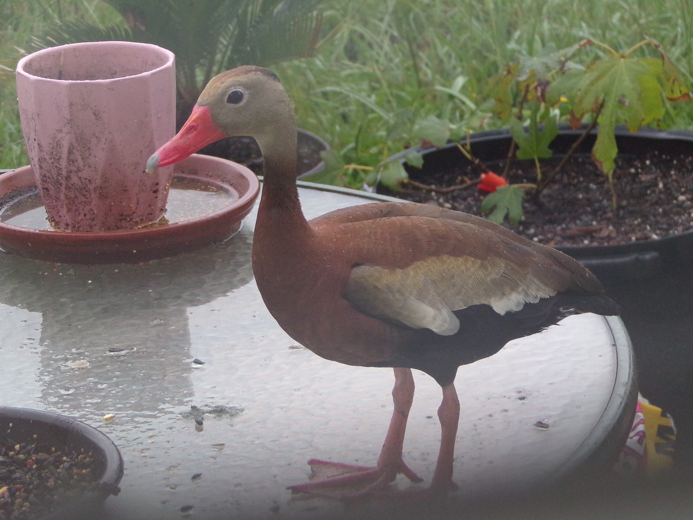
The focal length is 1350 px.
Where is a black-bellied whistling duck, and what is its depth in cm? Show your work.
Location: (383, 274)
Endpoints: (189, 118), (491, 354)
Span in pixels = sqrt((491 - 189)**2 + (354 - 118)**2) = 383 px
Physical span ~ 25.2 cm
Depth = focal length * physical span / span in pixels = 1350 * 25.2 / 383 = 88.8 cm
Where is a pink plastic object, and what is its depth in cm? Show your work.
Location: (97, 132)
Endpoints: (93, 43), (103, 230)
Span in pixels = sqrt((103 - 93)**2 + (230 - 43)**2) = 187 px
Physical span ~ 14.4 cm
Depth = focal length * physical span / span in pixels = 1350 * 14.4 / 187 = 104.0 cm
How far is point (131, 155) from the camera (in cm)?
103.5
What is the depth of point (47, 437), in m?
0.818
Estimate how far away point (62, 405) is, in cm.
91.1
